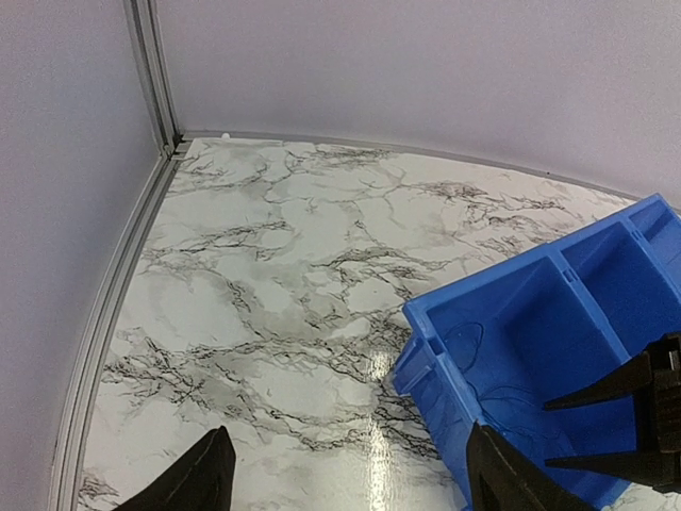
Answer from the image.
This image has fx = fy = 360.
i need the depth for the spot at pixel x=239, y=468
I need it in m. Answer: roughly 0.260 m
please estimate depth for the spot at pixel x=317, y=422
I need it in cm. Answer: roughly 29.2 cm
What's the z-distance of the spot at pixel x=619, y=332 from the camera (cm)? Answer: roughly 35.2 cm
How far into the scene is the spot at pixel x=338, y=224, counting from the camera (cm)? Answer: roughly 41.9 cm
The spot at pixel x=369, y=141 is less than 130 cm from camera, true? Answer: yes
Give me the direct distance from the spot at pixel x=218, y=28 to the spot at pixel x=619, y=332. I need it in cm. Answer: roughly 64.0 cm
